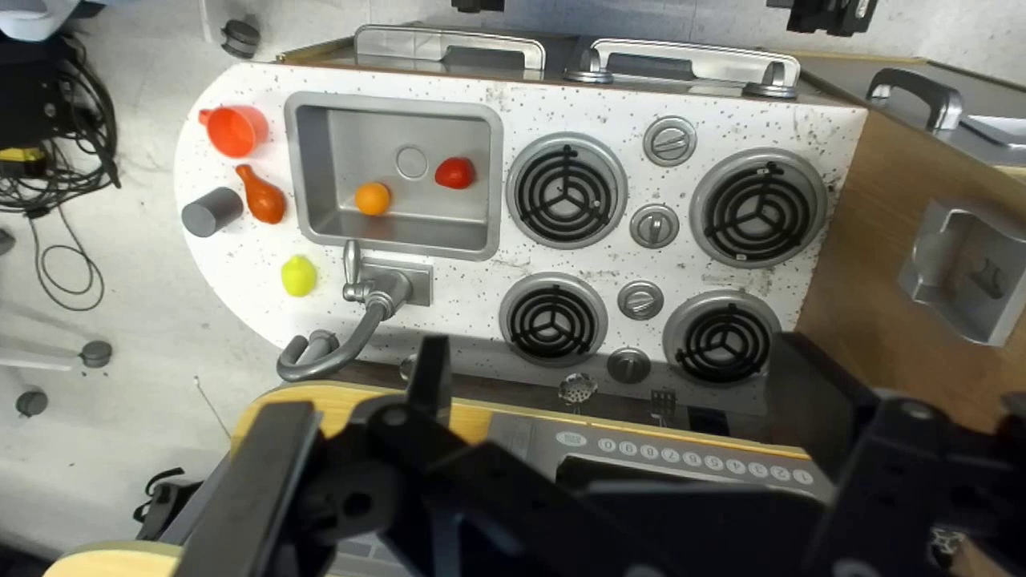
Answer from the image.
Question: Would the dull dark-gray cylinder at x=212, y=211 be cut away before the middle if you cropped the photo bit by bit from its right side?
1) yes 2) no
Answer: 2) no

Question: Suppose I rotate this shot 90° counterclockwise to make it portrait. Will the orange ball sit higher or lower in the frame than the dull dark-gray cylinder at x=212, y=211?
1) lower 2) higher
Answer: 2) higher

